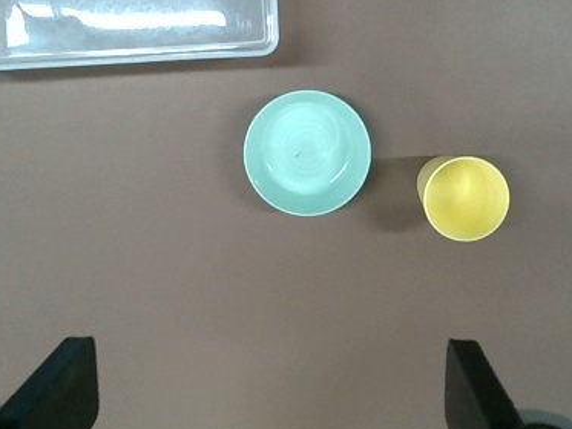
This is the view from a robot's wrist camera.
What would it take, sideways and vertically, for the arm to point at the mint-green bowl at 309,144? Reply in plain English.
1.0cm to the right and 3.0cm up.
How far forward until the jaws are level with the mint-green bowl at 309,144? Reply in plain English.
Close to 44.0cm.
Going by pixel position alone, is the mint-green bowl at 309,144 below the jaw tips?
No.
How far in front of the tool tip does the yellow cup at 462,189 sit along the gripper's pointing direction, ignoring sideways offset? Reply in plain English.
About 41.8cm.
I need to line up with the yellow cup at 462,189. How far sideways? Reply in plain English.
About 16.0cm to the right, I think.
